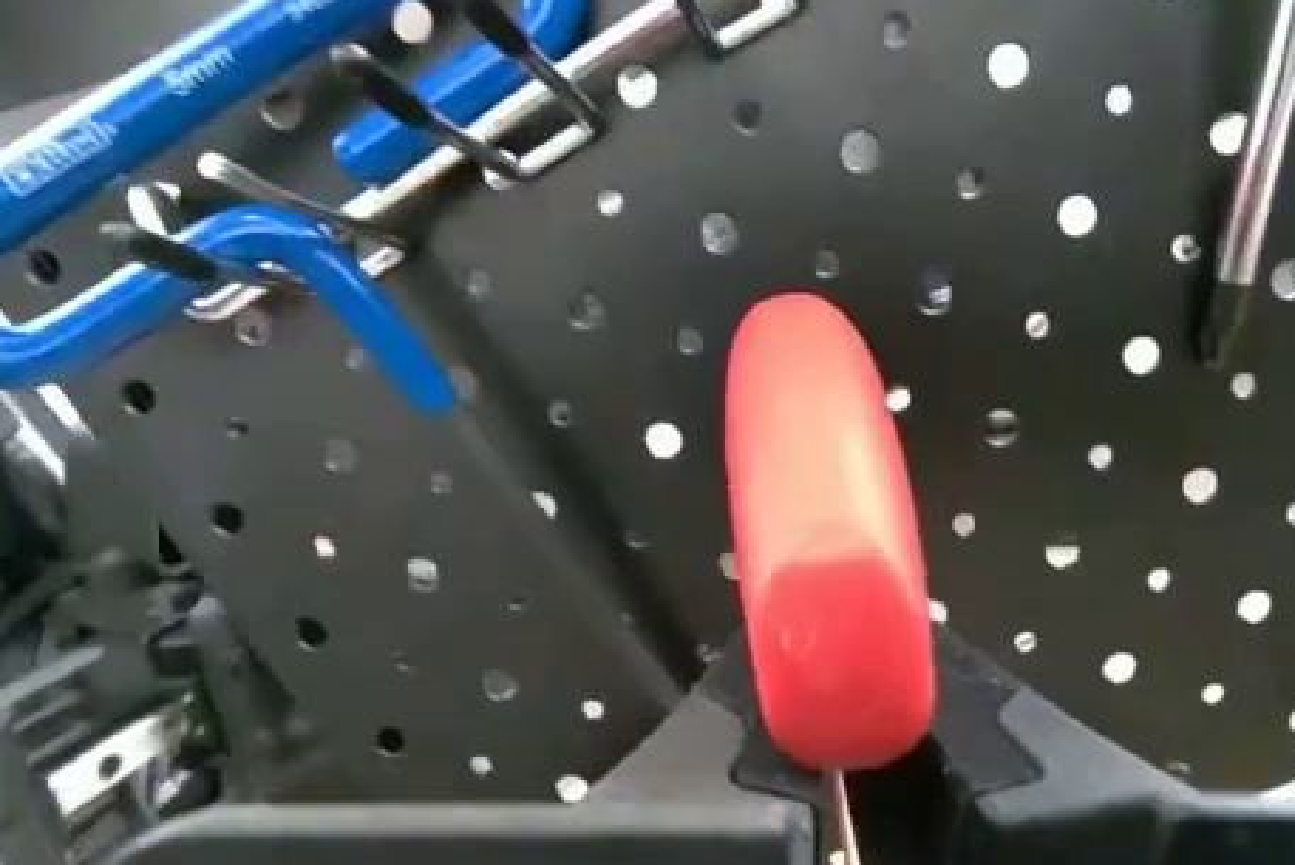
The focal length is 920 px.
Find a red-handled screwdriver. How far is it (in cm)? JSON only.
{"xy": [828, 554], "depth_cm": 6.6}
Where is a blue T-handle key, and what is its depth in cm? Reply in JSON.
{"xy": [171, 92], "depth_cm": 12.5}
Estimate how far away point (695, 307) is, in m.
0.152
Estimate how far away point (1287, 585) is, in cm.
16.1
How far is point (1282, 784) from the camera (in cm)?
17.3
